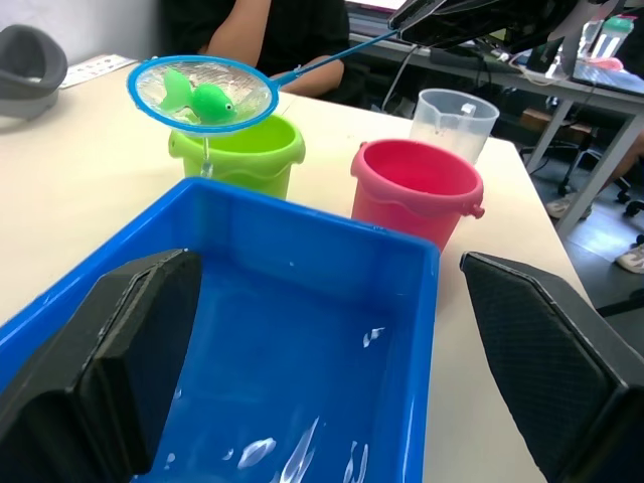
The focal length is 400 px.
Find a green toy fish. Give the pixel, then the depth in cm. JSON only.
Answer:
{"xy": [205, 98], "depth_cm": 24.7}

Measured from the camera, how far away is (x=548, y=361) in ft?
0.212

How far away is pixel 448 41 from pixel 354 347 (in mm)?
201

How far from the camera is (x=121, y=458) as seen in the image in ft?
0.199

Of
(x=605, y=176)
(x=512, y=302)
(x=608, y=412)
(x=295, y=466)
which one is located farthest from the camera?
(x=605, y=176)

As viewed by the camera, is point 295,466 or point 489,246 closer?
point 295,466

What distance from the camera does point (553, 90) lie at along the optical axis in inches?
44.91

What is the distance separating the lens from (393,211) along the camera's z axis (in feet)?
0.977

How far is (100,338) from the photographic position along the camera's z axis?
0.186ft

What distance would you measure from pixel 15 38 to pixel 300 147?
0.519m

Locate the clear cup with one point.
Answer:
(456,118)

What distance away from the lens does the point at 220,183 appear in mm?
283

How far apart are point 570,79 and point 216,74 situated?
1.212m

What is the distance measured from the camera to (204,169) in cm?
29.7

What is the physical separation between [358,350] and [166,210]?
15.5cm

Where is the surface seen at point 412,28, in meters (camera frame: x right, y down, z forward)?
(0.052, -0.124, 0.224)

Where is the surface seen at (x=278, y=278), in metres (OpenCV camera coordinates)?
(-0.034, 0.027, 0.306)

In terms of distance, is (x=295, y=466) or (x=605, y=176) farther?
(x=605, y=176)

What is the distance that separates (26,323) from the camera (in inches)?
6.77
